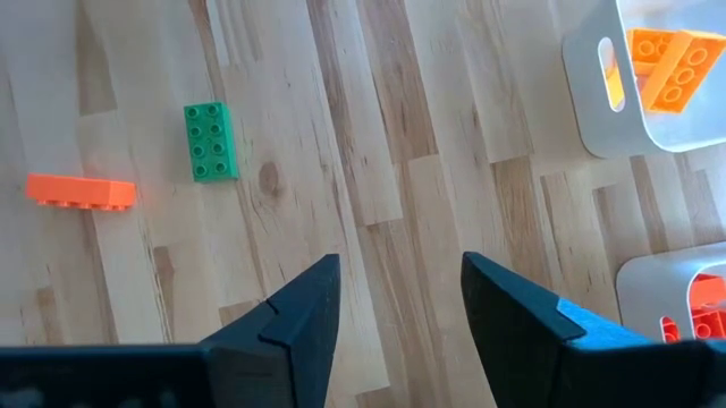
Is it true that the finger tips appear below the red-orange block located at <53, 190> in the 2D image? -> yes
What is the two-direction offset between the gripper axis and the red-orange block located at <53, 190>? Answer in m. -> left 0.259 m, down 0.035 m
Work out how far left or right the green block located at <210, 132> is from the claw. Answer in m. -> left 0.143 m
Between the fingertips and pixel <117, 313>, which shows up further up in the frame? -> the fingertips
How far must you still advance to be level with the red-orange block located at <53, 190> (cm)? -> 17.5 cm
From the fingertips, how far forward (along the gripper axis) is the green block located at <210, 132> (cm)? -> 20.9 cm
